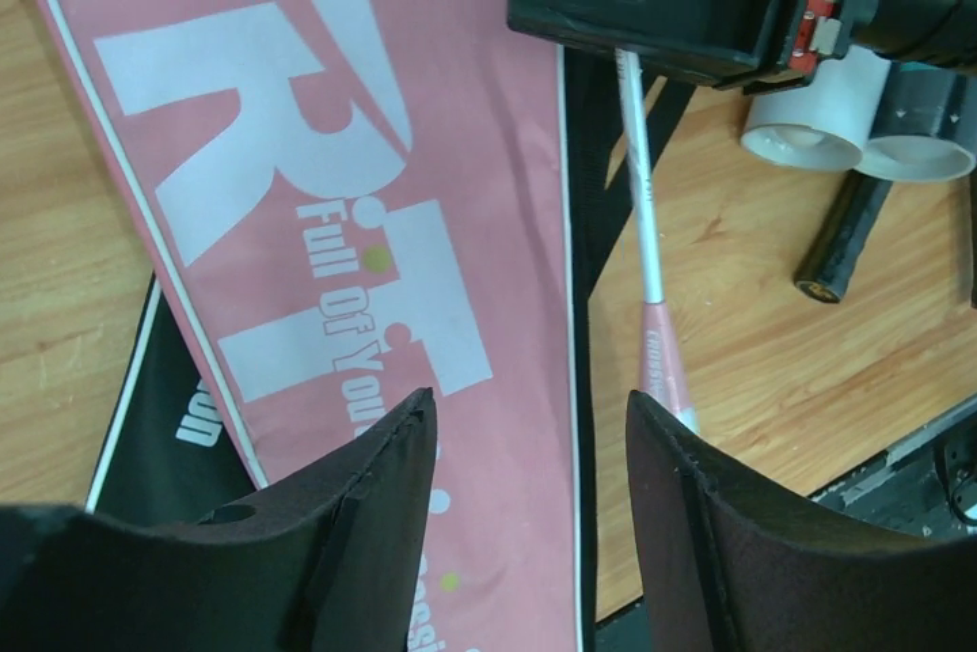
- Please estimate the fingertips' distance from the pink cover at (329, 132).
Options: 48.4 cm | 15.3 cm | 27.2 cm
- 15.3 cm
